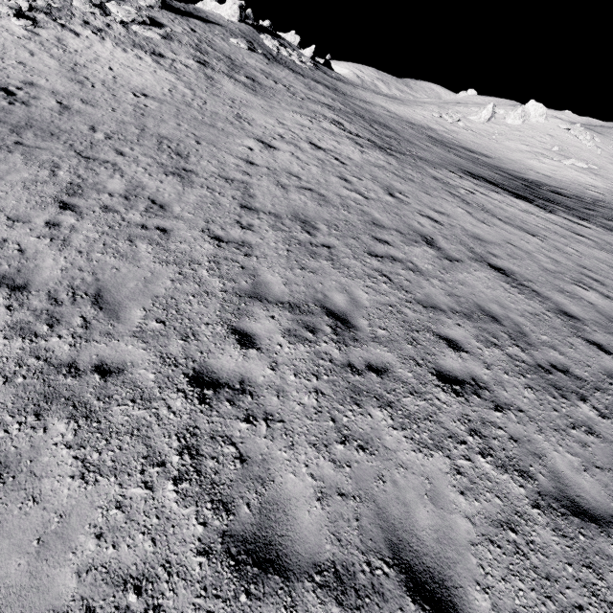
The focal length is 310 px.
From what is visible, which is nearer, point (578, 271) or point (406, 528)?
point (406, 528)

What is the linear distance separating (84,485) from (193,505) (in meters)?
1.17

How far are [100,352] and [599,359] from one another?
9.84 meters

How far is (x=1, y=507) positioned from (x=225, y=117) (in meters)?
18.0

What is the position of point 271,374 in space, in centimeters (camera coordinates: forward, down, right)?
(478, 105, -55)

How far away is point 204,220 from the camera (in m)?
8.04

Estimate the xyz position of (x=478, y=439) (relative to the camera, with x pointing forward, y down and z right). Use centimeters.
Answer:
(462, 200, 259)

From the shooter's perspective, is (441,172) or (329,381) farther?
(441,172)

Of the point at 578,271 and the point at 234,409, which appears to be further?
the point at 578,271

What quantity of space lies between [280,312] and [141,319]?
7.81ft

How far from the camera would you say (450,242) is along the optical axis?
10.3 metres

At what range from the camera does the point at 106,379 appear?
13.7 feet

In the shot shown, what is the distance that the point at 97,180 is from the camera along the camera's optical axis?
8500 millimetres

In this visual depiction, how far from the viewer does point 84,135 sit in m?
10.7

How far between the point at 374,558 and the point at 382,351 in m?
3.12

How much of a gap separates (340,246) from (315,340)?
3785 mm

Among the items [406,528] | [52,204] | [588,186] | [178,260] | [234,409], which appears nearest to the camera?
[406,528]

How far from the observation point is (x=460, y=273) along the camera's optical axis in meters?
8.70

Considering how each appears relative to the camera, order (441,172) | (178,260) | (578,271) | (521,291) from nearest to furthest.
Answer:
1. (178,260)
2. (521,291)
3. (578,271)
4. (441,172)

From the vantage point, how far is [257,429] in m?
4.07

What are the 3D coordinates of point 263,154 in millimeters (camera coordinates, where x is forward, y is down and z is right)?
(13234, -6555, -1840)

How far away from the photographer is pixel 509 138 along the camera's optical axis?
40844 mm

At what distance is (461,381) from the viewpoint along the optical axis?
5.46 m
